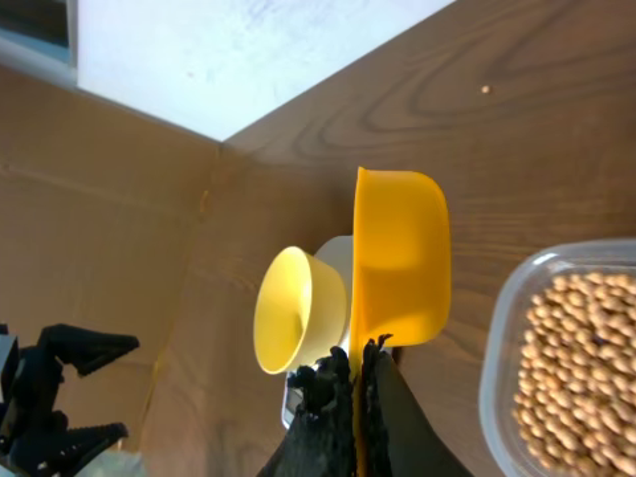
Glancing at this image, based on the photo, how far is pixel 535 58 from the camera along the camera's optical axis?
0.328 metres

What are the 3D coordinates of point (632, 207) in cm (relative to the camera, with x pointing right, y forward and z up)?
(18.5, 23.9, 1.8)

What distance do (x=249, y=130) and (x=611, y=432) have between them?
0.908 meters

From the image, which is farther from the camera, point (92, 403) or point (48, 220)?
point (92, 403)

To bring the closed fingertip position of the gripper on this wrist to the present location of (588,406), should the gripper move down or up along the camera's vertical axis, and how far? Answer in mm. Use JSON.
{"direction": "down", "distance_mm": 42}

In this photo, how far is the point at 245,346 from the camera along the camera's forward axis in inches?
26.74

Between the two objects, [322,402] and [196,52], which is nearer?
[322,402]

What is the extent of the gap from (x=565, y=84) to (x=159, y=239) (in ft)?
3.282

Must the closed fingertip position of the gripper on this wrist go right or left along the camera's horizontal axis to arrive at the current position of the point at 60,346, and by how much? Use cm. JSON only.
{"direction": "left", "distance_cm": 26.4}

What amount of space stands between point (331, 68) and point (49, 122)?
0.709 m

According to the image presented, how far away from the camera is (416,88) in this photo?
1.507 ft

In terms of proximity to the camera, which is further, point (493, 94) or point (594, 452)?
point (493, 94)

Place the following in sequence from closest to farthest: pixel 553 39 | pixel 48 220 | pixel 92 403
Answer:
pixel 553 39 → pixel 48 220 → pixel 92 403

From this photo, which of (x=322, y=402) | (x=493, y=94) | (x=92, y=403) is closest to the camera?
(x=322, y=402)

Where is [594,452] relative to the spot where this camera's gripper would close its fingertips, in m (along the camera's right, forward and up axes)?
(0.116, 0.086, -0.060)

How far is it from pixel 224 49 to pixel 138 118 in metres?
0.493

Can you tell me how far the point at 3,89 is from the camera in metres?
0.948

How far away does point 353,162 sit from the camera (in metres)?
0.539

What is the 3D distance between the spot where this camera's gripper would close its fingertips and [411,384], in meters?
0.285

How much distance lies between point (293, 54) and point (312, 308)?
1.402ft

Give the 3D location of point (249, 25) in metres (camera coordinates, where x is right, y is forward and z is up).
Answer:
(-0.092, 0.591, 0.291)

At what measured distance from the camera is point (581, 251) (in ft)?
0.618

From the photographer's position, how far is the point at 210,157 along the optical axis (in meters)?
1.157

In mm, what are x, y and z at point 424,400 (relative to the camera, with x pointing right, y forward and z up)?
(86, 339, -130)

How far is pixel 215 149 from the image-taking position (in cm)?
116.2

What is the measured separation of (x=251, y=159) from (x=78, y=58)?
378 mm

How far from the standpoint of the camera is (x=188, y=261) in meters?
1.143
